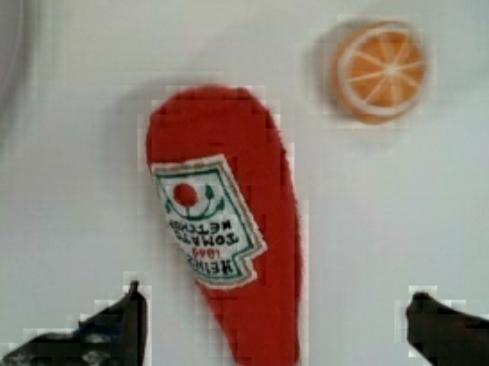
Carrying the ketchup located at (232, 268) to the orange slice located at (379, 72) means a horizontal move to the right in the frame.
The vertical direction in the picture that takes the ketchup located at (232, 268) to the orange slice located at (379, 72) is up.
